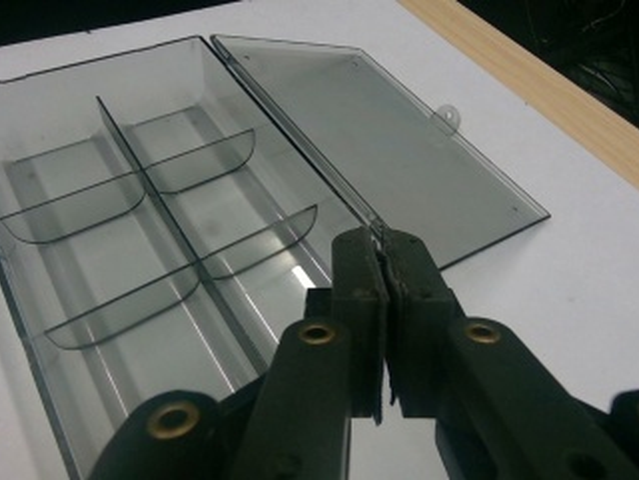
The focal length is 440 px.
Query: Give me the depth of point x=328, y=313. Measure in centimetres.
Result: 8.4
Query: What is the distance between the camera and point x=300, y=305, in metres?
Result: 0.198
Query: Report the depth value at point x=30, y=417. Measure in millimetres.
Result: 164
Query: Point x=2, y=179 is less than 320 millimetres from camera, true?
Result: Yes
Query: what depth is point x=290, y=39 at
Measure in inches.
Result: 12.7
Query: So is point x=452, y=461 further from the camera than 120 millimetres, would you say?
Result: No
